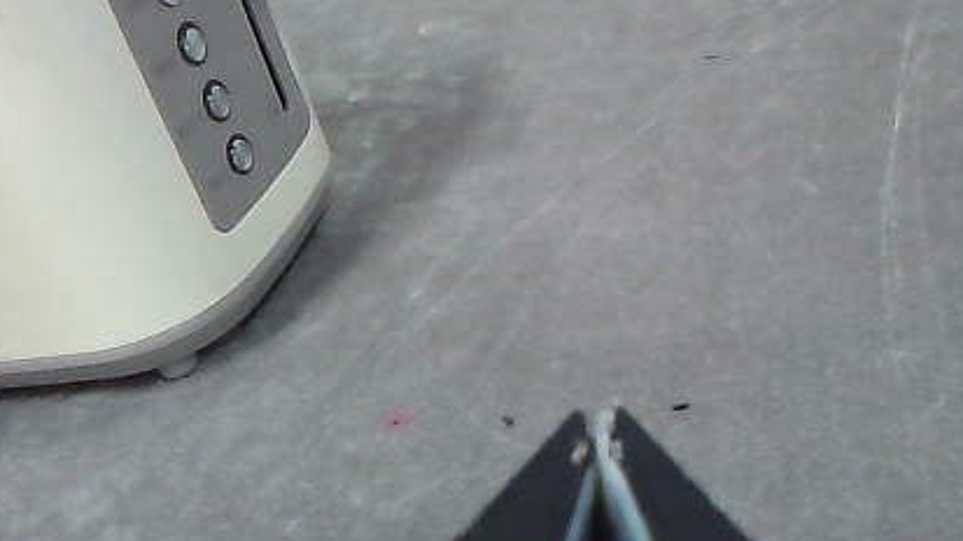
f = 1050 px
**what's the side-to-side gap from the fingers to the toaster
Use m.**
Left: 0.154 m

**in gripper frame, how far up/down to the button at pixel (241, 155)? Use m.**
Down: 0.035 m

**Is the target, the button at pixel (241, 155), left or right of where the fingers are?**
Left

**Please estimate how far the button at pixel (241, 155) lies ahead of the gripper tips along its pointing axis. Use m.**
0.248 m

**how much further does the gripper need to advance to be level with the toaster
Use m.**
0.198 m

